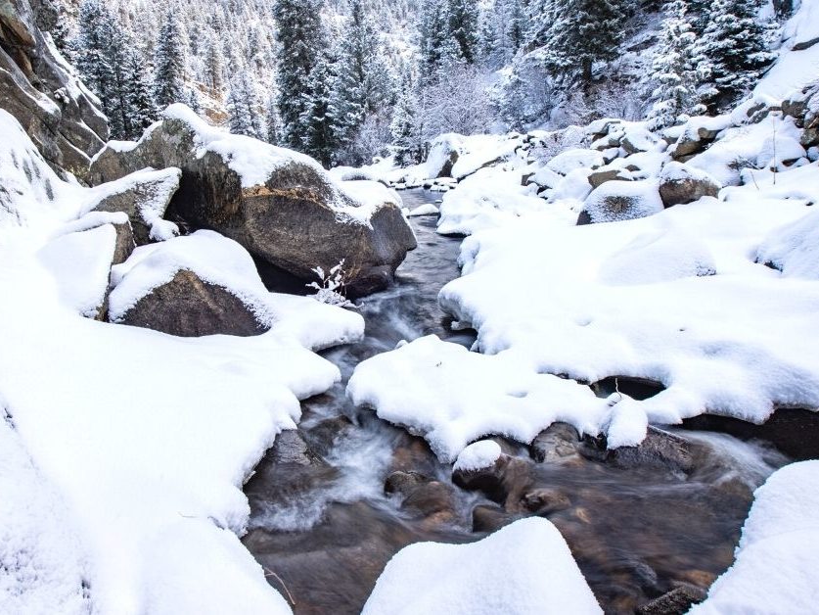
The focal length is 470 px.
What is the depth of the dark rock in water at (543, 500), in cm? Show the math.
Edges: (521, 502), (570, 502)
Actual size ≈ 36.1 cm
Apparent size = 570 − 521 = 49 px
Depth = focal length × actual size ÷ apparent size = 470 × 36.1 ÷ 49 = 346.3 cm
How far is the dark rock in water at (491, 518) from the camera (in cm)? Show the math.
Edges: (472, 520), (516, 520)
Actual size ≈ 31.7 cm
Apparent size = 516 − 472 = 44 px
Depth = focal length × actual size ÷ apparent size = 470 × 31.7 ÷ 44 = 338.6 cm
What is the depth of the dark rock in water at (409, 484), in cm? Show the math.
Edges: (385, 477), (429, 480)
Actual size ≈ 35.5 cm
Apparent size = √((429 − 385)² + (480 − 477)²) = 44 px
Depth = focal length × actual size ÷ apparent size = 470 × 35.5 ÷ 44 = 379.2 cm
